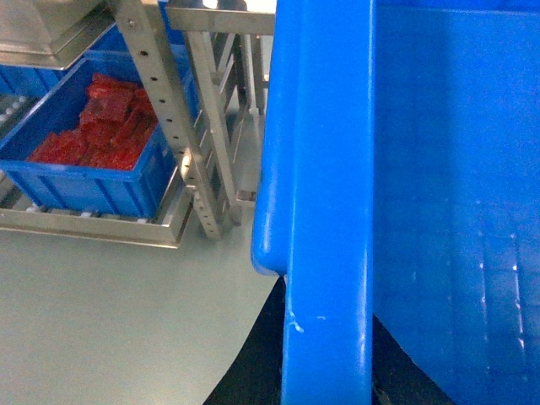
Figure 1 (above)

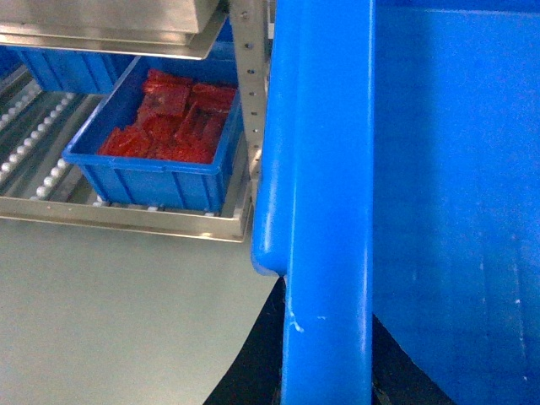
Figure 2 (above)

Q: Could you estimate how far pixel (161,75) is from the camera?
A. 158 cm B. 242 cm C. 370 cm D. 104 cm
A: D.
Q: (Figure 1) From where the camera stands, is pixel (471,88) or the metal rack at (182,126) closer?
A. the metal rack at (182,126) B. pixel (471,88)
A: B.
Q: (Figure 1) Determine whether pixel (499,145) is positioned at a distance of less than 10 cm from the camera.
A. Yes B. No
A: B.
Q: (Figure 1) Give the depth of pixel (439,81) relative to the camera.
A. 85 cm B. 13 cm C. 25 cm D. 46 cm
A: C.
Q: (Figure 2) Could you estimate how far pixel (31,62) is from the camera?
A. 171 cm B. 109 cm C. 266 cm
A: B.
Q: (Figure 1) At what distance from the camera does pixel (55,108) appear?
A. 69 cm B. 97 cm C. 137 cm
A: B.
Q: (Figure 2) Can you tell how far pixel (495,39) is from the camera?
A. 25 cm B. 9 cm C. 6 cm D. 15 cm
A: A.
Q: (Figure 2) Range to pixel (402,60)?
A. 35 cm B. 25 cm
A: B.
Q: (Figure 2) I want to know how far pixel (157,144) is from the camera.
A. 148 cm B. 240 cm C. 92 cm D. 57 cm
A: C.
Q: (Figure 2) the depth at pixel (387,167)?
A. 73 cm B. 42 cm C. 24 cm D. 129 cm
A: C.
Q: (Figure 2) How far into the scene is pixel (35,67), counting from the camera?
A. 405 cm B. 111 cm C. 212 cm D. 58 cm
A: B.
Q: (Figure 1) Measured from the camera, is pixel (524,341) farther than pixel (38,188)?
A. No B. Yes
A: A.
